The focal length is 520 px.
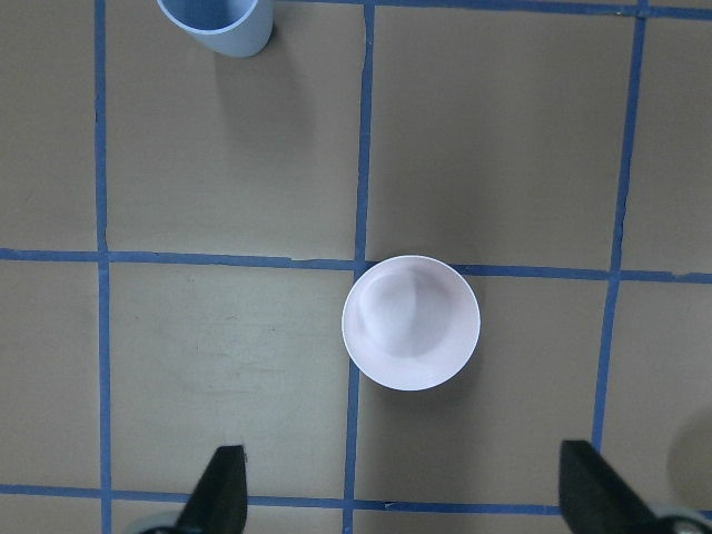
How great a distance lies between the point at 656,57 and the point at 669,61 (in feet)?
0.039

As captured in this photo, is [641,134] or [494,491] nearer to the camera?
[641,134]

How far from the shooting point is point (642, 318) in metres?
0.488

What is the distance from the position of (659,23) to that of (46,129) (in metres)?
0.561

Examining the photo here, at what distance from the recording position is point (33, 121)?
0.468 meters

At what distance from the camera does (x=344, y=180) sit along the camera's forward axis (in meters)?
0.475

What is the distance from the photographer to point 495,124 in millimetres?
469

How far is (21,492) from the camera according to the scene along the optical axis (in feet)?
1.666

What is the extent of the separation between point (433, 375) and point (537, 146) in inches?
9.01

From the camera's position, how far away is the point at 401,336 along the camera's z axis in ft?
1.605

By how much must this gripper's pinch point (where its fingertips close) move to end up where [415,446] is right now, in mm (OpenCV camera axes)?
(43, 116, 342)

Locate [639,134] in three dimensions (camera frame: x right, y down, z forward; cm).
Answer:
(25.5, -12.3, 47.0)

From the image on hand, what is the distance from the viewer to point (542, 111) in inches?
18.41

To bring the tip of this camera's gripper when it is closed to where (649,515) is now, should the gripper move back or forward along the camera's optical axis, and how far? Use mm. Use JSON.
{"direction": "back", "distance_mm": 49}

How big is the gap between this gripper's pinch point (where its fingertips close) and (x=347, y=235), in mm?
333

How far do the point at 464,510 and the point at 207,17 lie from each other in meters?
0.517

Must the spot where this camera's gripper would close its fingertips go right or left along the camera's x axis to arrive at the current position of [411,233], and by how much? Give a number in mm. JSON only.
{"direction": "right", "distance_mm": 36}

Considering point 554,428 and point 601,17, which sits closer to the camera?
point 601,17

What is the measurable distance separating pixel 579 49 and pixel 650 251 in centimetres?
19.7

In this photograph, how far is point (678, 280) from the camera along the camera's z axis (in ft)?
1.589

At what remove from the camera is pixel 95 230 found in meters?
0.479

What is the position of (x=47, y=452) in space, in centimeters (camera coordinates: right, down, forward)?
(-30.5, 17.9, 50.3)

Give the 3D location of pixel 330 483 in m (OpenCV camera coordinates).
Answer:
(-0.027, 0.211, 0.507)

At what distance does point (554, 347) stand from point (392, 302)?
0.161 metres

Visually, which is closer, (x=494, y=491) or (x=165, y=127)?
(x=165, y=127)
